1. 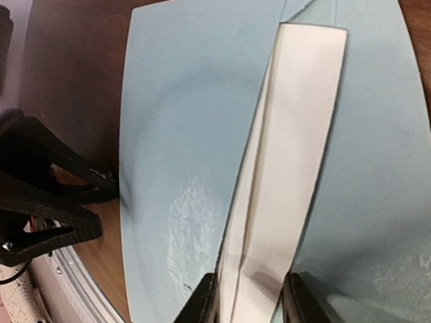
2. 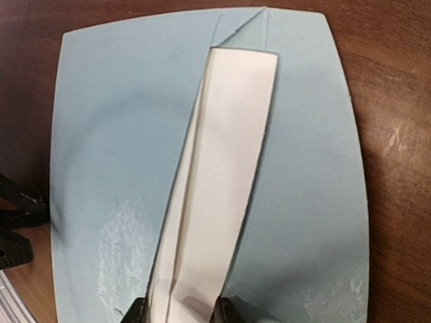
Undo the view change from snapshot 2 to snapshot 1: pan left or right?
Right

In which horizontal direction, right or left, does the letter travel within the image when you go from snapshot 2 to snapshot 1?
Right

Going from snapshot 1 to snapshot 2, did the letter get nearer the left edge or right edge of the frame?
Left edge

